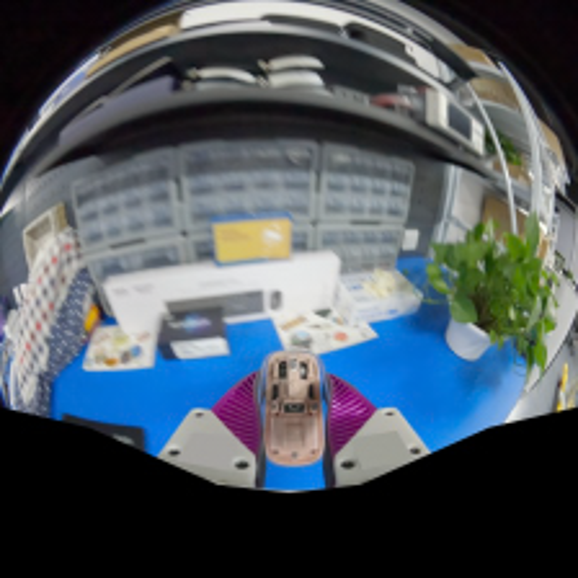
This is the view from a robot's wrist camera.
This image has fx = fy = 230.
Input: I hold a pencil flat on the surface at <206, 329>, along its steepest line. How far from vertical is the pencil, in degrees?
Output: 85
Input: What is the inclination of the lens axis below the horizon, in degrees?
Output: 33
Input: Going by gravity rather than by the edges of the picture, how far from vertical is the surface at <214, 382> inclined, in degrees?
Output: 90
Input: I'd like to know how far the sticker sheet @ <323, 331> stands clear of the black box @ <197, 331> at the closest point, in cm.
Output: 11.1
